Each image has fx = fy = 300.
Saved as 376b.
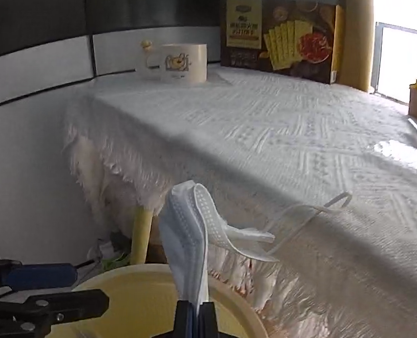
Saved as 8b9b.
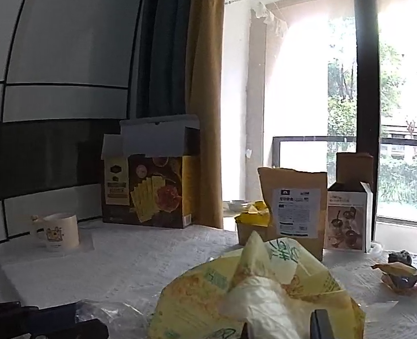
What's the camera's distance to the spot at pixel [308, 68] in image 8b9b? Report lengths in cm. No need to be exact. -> 249
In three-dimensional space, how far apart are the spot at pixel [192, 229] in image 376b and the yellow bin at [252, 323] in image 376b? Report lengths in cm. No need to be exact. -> 17
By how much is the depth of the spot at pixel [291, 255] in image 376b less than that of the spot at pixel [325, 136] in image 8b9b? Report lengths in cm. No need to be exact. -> 221
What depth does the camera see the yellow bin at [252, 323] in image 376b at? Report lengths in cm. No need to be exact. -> 25
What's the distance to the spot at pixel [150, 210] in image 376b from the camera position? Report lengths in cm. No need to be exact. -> 38
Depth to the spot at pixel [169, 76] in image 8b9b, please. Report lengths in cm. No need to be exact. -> 104
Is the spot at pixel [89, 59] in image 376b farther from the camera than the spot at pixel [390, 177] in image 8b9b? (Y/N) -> N.
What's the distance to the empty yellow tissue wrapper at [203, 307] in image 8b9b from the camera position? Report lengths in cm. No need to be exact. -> 15
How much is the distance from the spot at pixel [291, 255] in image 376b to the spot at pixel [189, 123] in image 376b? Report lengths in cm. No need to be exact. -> 20
